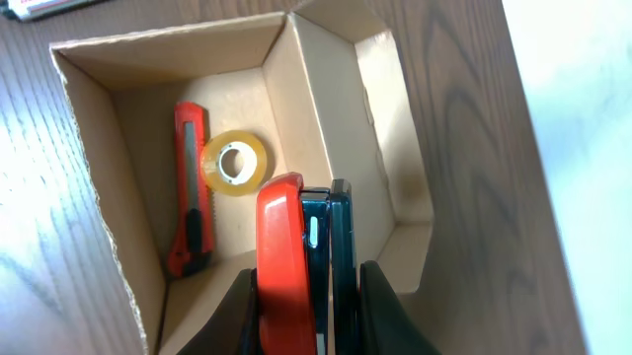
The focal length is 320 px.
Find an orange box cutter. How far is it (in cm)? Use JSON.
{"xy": [286, 311], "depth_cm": 6.9}
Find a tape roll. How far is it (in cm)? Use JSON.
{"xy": [238, 185], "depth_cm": 28.5}
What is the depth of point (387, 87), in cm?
31.7
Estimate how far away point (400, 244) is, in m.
0.309
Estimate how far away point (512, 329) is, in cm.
39.9
